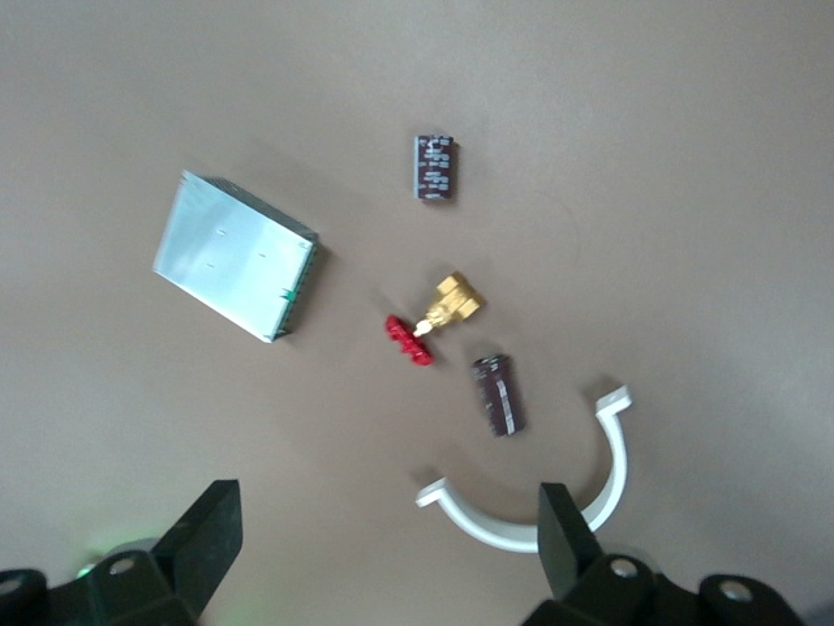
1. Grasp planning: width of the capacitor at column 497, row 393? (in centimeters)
approx. 2.8 centimeters
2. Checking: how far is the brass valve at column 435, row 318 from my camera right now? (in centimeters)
approx. 40.2 centimeters
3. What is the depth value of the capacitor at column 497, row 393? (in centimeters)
approx. 40.4 centimeters
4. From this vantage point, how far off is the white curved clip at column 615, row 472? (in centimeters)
approx. 38.9 centimeters
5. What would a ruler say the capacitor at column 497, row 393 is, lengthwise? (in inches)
approx. 2.5 inches
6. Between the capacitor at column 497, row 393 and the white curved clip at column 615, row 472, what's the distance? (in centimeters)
approx. 10.9 centimeters
